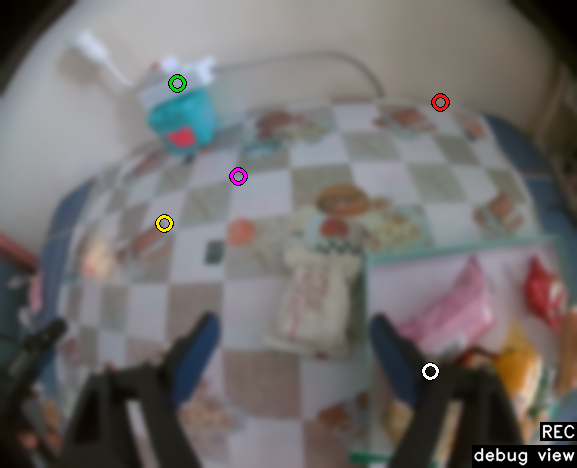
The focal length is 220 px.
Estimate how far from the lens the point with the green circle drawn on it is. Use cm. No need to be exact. 19 cm
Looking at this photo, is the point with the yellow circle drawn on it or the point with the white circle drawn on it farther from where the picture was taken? the point with the yellow circle drawn on it
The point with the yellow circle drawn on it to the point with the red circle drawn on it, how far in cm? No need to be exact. 49 cm
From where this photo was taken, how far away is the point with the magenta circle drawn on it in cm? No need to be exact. 25 cm
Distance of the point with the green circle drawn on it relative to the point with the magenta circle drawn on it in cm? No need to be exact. 16 cm
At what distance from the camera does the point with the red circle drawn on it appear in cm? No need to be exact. 26 cm
